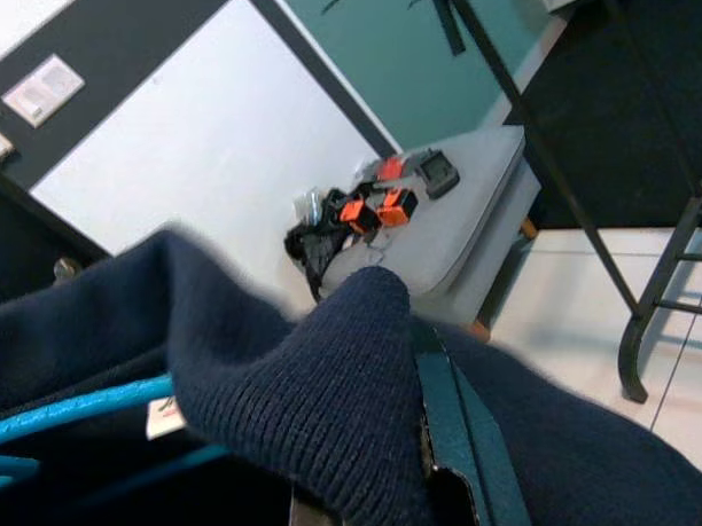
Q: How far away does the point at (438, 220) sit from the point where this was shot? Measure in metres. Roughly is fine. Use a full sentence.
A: Seen from the camera, the point at (438, 220) lies at a depth of 1.05 m.
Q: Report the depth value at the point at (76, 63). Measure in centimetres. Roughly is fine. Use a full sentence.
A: The camera is separated from the point at (76, 63) by 107 cm.
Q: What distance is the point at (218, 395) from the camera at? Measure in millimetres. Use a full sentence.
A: In camera coordinates, the point at (218, 395) has a depth of 66 mm.
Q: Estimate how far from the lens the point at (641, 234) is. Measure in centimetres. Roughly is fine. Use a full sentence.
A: From the viewpoint of this photo, the point at (641, 234) is 107 cm away.
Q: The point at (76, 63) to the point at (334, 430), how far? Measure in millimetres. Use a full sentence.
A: The straight-line distance between the point at (76, 63) and the point at (334, 430) is 1286 mm.
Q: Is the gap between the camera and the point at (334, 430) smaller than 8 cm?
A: yes
